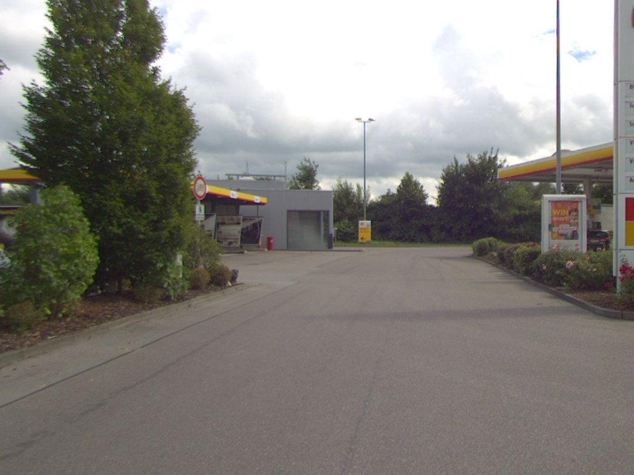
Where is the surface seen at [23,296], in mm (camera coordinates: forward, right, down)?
(8138, -3699, 726)

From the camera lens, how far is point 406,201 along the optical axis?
63368 millimetres

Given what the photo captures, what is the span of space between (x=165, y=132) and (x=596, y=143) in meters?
25.4

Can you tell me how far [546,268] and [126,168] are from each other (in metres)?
12.2

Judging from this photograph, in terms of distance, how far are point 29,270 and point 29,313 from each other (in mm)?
873

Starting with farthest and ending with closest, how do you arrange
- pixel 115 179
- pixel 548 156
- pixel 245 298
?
pixel 548 156
pixel 245 298
pixel 115 179

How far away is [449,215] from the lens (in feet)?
205

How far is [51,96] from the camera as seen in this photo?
10.5 m

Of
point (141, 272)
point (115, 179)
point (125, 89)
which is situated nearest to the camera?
point (125, 89)

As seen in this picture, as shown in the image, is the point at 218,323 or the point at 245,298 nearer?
the point at 218,323

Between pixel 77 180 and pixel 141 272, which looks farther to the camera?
pixel 141 272

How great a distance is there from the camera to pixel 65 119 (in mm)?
10088

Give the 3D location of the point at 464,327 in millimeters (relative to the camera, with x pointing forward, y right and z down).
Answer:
(9048, 2298, 1356)

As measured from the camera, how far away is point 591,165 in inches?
1285

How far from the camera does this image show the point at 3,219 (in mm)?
8506

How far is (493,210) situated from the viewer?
62.1 metres

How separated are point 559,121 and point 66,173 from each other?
650 inches

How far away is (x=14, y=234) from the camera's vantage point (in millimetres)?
8500

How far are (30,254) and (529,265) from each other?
15.6 m

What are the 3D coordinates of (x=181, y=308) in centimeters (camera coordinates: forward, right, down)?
(1126, -242, 125)

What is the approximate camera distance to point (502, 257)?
26.5 m

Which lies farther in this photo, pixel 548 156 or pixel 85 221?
pixel 548 156

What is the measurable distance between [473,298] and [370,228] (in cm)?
4596
